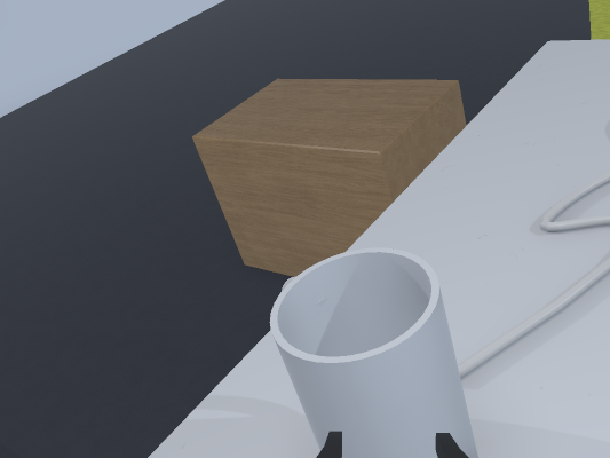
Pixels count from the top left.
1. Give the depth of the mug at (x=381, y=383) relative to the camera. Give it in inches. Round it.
around 9 in
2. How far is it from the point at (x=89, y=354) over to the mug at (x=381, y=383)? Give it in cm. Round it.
around 196 cm
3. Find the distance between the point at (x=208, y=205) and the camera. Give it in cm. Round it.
around 265 cm
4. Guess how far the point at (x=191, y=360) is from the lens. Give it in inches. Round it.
around 74 in
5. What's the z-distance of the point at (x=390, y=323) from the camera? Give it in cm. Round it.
around 30 cm
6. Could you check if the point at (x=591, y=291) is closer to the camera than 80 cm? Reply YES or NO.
YES
